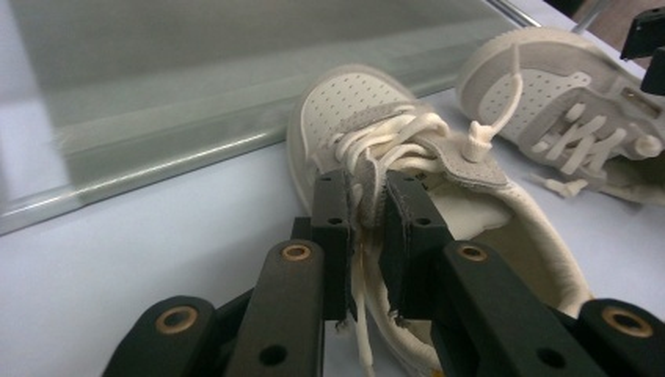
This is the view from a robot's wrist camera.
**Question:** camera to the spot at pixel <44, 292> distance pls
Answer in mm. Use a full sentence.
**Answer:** Relative to the camera, the spot at pixel <44, 292> sits at a depth of 127 millimeters.

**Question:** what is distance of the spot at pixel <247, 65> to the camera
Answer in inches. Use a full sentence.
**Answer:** The depth of the spot at pixel <247, 65> is 8.9 inches.

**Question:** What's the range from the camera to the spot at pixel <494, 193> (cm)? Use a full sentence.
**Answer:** Looking through the camera, the spot at pixel <494, 193> is about 9.8 centimeters away.

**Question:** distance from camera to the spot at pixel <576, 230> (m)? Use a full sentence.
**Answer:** From where the picture was taken, the spot at pixel <576, 230> is about 0.213 meters away.

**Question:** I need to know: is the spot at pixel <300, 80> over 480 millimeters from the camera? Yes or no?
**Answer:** no

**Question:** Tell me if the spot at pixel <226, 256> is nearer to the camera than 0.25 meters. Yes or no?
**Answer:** yes

